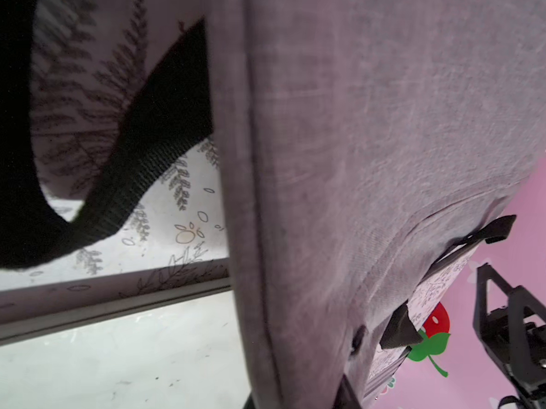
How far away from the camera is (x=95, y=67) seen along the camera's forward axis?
0.084m

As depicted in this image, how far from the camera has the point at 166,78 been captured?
0.300 ft

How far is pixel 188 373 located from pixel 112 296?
8.2 centimetres

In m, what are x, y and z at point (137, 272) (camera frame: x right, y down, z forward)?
(-0.052, 0.025, 0.127)

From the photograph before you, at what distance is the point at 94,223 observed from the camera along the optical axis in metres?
0.101

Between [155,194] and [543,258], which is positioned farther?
[543,258]

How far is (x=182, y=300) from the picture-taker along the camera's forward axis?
147 millimetres

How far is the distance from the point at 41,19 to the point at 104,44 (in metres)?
0.012

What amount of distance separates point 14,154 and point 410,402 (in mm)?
841

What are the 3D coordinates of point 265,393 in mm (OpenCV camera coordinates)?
(-1, 38, 66)

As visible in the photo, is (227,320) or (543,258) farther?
(543,258)

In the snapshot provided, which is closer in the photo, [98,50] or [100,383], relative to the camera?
[98,50]

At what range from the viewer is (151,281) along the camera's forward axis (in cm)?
13.3

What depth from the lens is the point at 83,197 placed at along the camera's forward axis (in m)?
0.099

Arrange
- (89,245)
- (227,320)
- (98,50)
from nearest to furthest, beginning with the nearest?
1. (98,50)
2. (89,245)
3. (227,320)

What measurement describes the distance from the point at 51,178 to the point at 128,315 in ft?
0.214

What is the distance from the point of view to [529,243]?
0.538 m

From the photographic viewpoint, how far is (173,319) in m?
0.151

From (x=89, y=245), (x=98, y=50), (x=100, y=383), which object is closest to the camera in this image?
(x=98, y=50)

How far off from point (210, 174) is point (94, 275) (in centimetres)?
5.2

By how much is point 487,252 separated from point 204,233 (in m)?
0.655

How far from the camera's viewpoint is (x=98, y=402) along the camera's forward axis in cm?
15.2

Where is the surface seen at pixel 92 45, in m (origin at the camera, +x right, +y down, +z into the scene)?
(-0.044, -0.036, 0.081)
